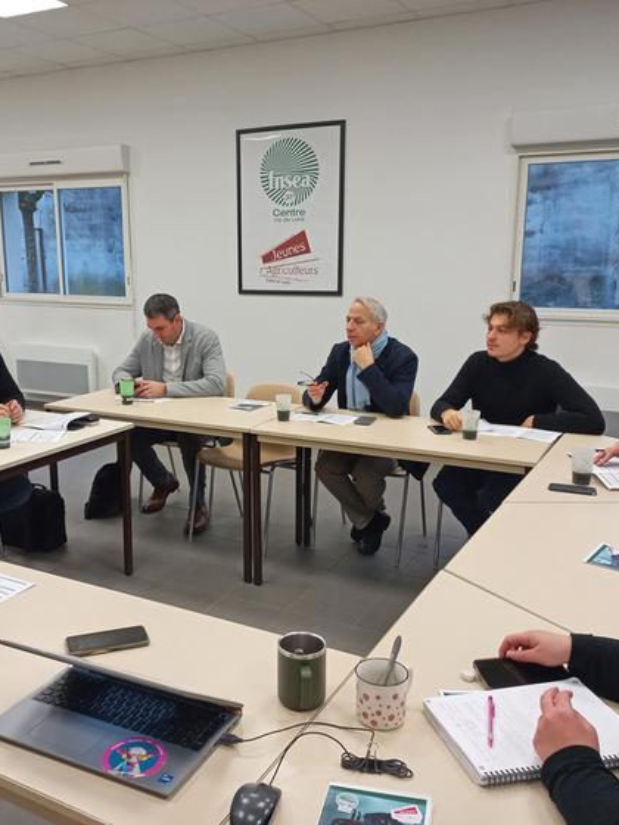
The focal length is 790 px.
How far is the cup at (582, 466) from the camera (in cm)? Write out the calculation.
Edges: (584, 447), (580, 485)
True size across the line of sight ≈ 12.9 cm
Size in pixels = √((584 - 580)² + (485 - 447)²) = 38 px
Depth = focal length × true size / size in pixels = 790 × 12.9 / 38 = 268.2 cm
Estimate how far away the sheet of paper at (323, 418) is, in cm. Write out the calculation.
Edges: (291, 415), (355, 420)
True size across the line of sight ≈ 30.2 cm
Size in pixels = √((355 - 291)² + (420 - 415)²) = 64 px
Depth = focal length × true size / size in pixels = 790 × 30.2 / 64 = 372.8 cm
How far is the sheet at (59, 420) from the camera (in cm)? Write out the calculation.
Edges: (25, 416), (96, 420)
True size across the line of sight ≈ 33.5 cm
Size in pixels = √((96 - 25)² + (420 - 416)²) = 71 px
Depth = focal length × true size / size in pixels = 790 × 33.5 / 71 = 372.7 cm
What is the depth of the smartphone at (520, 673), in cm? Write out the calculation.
Edges: (476, 676), (564, 668)
True size across the line of sight ≈ 16.8 cm
Size in pixels = √((564 - 476)² + (676 - 668)²) = 88 px
Depth = focal length × true size / size in pixels = 790 × 16.8 / 88 = 150.8 cm
